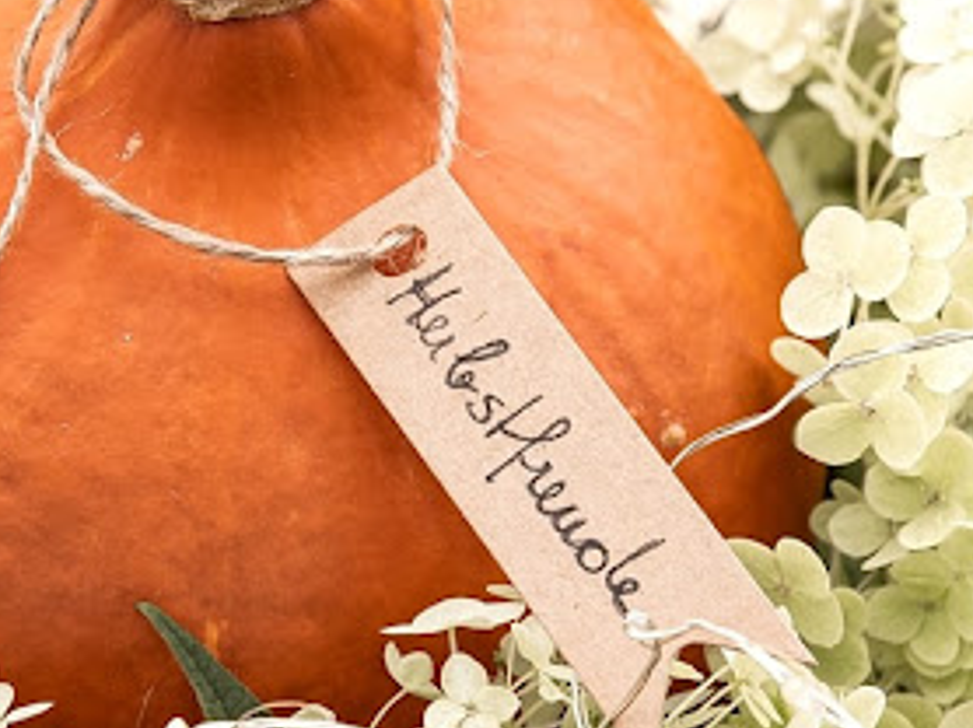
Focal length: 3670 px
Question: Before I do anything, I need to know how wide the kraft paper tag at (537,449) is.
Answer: 0.9 inches

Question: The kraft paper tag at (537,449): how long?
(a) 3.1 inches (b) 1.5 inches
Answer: a

